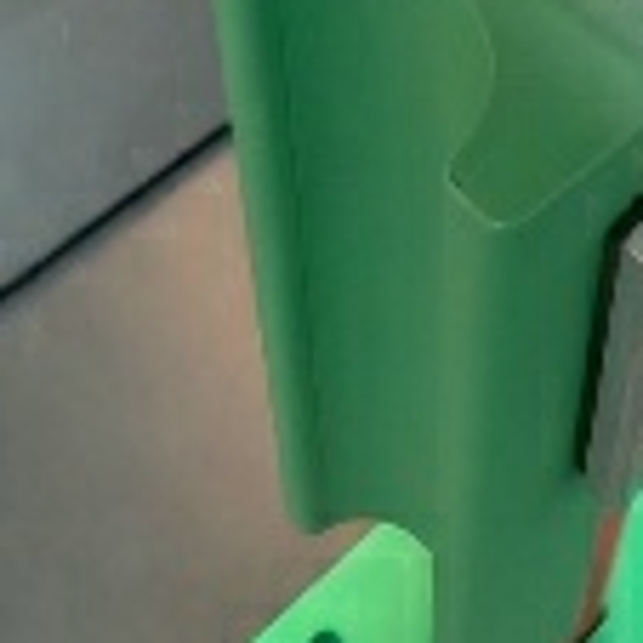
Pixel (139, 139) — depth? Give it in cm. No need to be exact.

The depth of pixel (139, 139) is 50 centimetres.

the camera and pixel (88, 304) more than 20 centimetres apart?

yes

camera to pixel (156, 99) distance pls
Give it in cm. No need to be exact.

The distance from the camera to pixel (156, 99) is 50 centimetres.

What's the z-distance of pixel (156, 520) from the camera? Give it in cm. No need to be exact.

Measured from the camera, pixel (156, 520) is 39 centimetres away.

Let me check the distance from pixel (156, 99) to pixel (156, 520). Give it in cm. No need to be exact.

A string stretched from pixel (156, 99) to pixel (156, 520) would measure 19 centimetres.

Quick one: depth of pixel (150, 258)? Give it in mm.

Pixel (150, 258) lies at roughly 473 millimetres from the camera.

